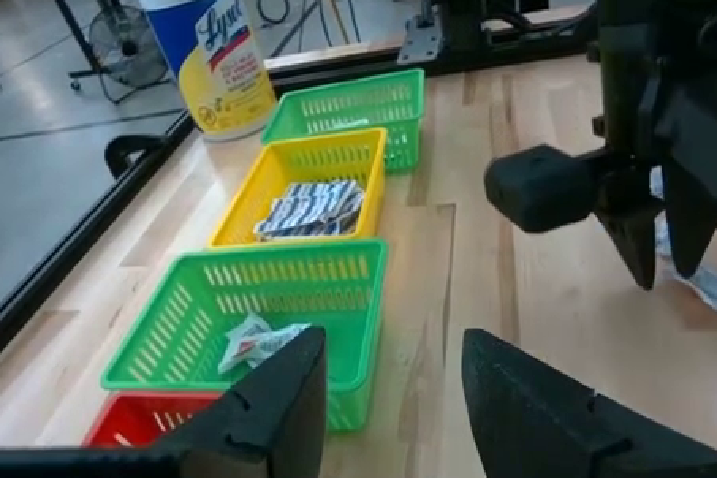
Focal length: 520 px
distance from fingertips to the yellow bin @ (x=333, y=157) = 37.2 centimeters
